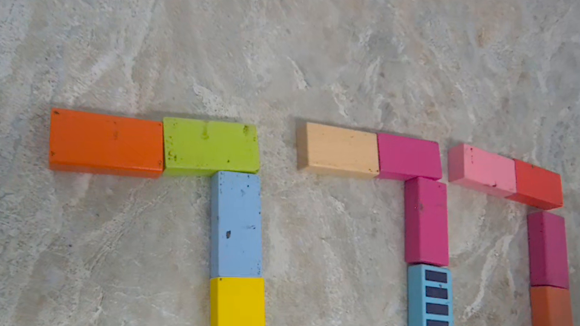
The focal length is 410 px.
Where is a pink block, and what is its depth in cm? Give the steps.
Position in the image: (427, 222)
Endpoints: (425, 177), (427, 263)
Span in the image = √((427 − 425)² + (263 − 177)²) = 86 px
True span ≈ 6.1 cm
Distance = focal length × true span ÷ span in the image = 410 × 6.1 ÷ 86 = 29.1 cm
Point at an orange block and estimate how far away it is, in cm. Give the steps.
Position in the image: (97, 144)
Endpoints: (49, 139), (163, 148)
Span in the image = √((163 − 49)² + (148 − 139)²) = 114 px
True span ≈ 6.1 cm
Distance = focal length × true span ÷ span in the image = 410 × 6.1 ÷ 114 = 21.9 cm
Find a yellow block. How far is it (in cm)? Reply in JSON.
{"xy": [237, 293], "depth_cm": 23.7}
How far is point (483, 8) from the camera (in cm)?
39.4
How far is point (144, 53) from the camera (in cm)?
25.9
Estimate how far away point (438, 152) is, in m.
0.316
